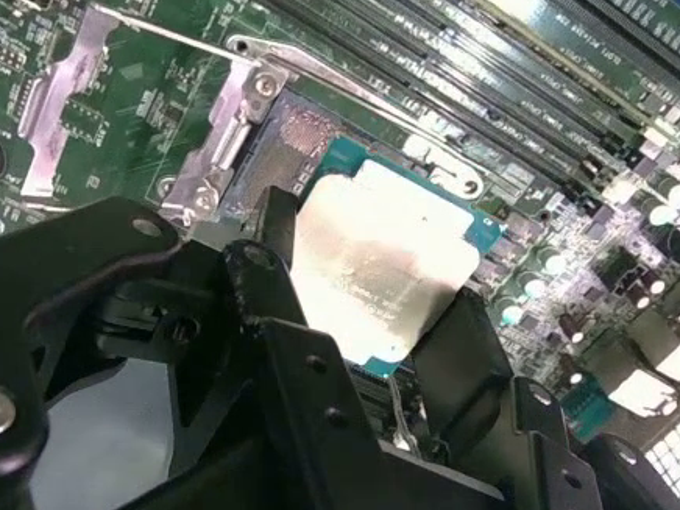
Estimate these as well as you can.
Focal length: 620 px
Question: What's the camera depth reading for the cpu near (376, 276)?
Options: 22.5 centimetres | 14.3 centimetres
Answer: 14.3 centimetres

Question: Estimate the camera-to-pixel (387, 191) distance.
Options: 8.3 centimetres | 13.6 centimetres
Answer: 13.6 centimetres

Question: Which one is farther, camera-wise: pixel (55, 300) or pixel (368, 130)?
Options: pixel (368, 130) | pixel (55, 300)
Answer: pixel (368, 130)

